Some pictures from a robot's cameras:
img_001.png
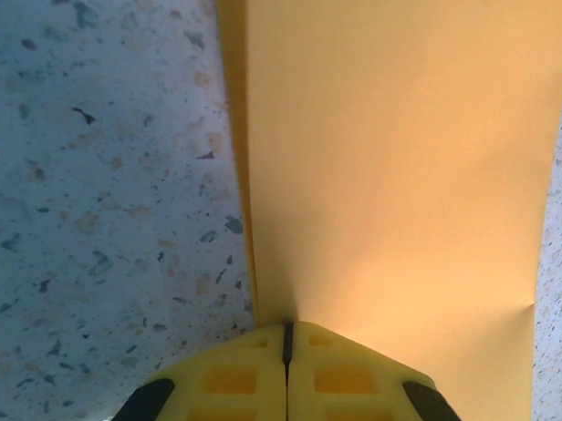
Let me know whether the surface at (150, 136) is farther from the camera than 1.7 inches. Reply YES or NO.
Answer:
YES
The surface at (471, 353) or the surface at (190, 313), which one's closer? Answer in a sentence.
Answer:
Out of the surface at (190, 313) and the surface at (471, 353), closest to the camera is the surface at (190, 313).
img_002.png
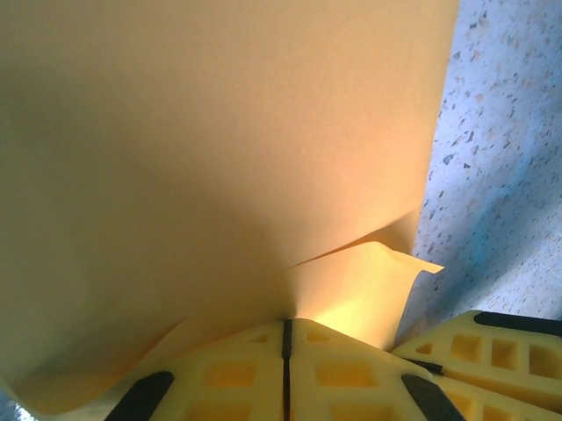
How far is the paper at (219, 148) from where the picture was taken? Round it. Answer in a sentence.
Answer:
Along the camera's viewing axis, the paper at (219, 148) is 2 inches out.
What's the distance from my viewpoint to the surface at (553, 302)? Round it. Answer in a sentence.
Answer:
Looking through the camera, the surface at (553, 302) is about 11 inches away.
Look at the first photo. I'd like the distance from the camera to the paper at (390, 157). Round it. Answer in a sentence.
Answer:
The paper at (390, 157) sits 3 inches from the camera.
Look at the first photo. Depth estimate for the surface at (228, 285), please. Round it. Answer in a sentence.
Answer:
Along the camera's viewing axis, the surface at (228, 285) is 3 inches out.
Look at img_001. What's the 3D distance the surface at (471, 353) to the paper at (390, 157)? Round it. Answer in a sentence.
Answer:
As the crow flies, the surface at (471, 353) to the paper at (390, 157) is 3 inches.
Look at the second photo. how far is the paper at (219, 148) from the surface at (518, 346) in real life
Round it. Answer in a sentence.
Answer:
The paper at (219, 148) lies at a distance from the surface at (518, 346) of about 5 inches.
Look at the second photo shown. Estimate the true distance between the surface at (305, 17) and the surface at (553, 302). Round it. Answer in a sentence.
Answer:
The estimated distance from the surface at (553, 302) to the surface at (305, 17) is 13 inches.
